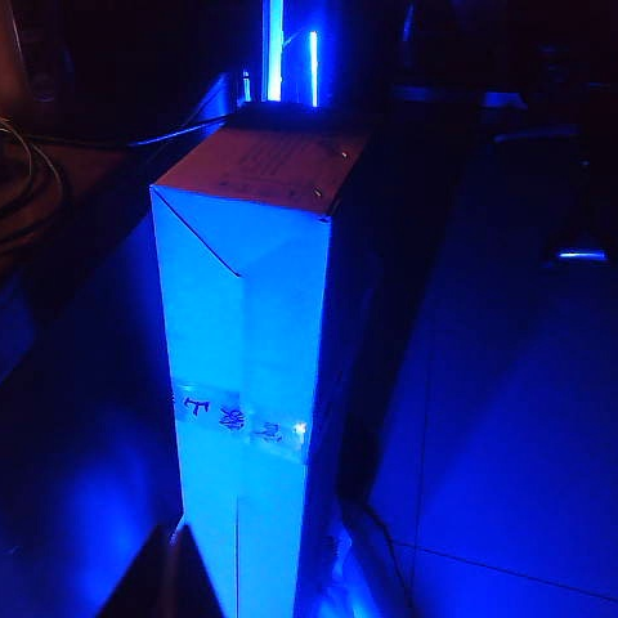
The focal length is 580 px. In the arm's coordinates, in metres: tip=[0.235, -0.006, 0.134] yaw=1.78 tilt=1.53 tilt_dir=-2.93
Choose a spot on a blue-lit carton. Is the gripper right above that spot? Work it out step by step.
Blue-lit carton: pixel (252, 388)
Spot straight below the gripper: below the picture
Error right in the picture ~ 0.012 m
Error up in the picture ~ 0.255 m
Picture right, in the arm's axes = (cos(yaw), sin(yaw)) = (cos(1.78), sin(1.78)) = (-0.208, 0.978)
Picture up, in the arm's axes = (-sin(yaw), cos(yaw)) = (-0.978, -0.208)
Move = error right * picture right + error up * picture up = 0.012 * (-0.208, 0.978) + 0.255 * (-0.978, -0.208) = (-0.252, -0.041) m
Goal = tip + move = (0.235, -0.006) + (-0.252, -0.041) = (-0.017, -0.047) m
Distance to move = sqrt((-0.252)**2 + (-0.041)**2) = 0.255 m
Lined up (within 0.02 m)? 0.255 >= 0.02, so no
